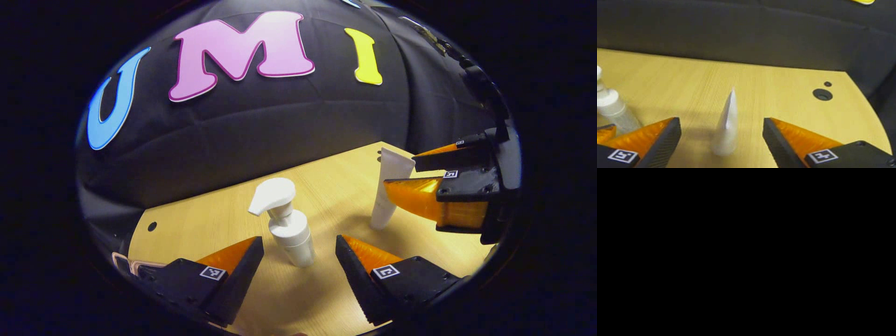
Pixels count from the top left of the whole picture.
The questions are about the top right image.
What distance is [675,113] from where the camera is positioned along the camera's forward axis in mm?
304

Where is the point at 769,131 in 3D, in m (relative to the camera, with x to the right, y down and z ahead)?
(0.022, 0.049, 0.139)

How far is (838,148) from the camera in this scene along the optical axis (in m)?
0.084

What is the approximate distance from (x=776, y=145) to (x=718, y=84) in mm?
309

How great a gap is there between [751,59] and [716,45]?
117 millimetres

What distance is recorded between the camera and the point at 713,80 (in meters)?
0.417

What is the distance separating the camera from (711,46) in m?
0.438

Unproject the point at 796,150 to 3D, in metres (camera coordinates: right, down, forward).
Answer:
(0.035, 0.052, 0.098)

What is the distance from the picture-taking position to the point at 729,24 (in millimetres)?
374

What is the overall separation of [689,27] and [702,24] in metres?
0.038

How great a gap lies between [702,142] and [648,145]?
7.31 inches

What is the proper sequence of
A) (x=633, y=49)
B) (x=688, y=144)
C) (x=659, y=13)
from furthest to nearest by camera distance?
(x=633, y=49) → (x=659, y=13) → (x=688, y=144)

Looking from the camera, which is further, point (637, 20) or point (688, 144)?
point (637, 20)

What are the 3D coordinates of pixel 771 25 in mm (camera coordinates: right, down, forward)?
(65, -161, 375)

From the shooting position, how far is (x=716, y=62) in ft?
1.603

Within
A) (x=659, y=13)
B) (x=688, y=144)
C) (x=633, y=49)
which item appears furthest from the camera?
(x=633, y=49)

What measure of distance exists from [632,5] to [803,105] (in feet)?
1.754

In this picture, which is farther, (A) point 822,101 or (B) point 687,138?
(A) point 822,101

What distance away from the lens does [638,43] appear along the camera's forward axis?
415 mm

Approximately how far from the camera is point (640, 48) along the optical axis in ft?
1.432

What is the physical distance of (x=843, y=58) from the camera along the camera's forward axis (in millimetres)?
467

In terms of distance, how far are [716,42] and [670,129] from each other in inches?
13.70

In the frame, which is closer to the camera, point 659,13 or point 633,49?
point 659,13
